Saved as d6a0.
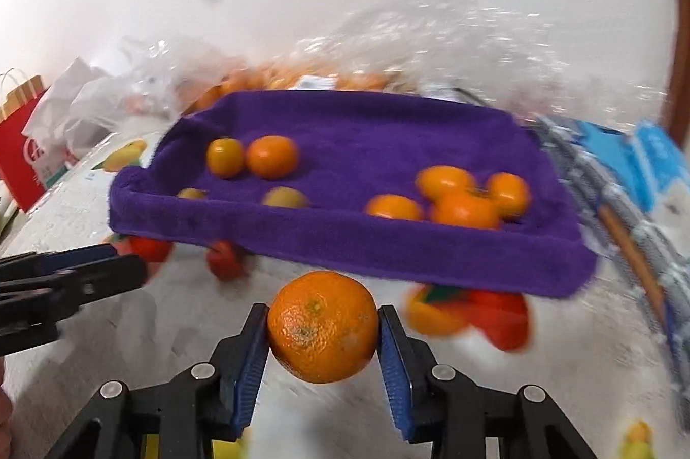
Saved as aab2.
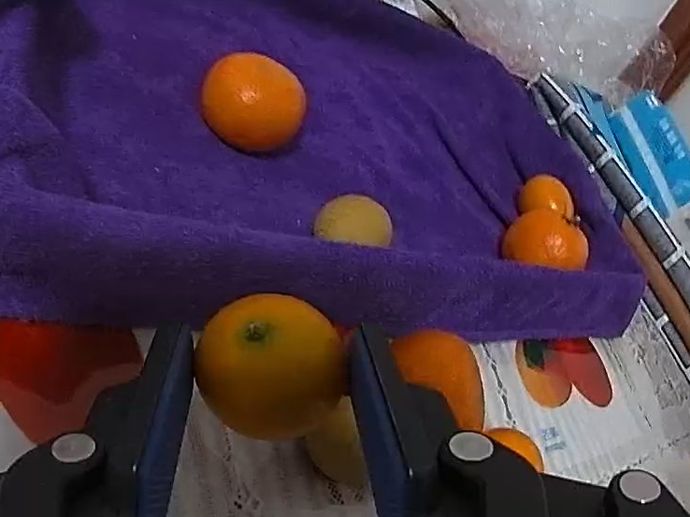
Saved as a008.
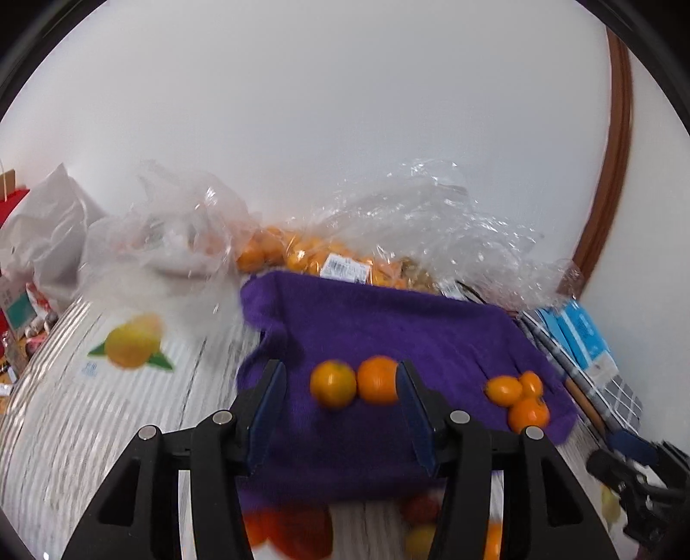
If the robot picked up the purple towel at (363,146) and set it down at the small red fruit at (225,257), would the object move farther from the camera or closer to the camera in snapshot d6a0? closer
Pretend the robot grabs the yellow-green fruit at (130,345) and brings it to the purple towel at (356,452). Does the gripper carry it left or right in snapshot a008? right
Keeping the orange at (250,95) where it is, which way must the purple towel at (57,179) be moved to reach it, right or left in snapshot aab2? right
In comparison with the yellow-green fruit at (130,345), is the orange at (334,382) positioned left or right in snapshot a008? right
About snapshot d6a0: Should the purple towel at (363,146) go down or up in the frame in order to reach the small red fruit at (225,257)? down
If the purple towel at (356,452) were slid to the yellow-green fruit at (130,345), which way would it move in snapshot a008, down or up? up
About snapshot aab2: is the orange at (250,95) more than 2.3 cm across yes
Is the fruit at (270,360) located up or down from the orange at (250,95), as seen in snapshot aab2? down
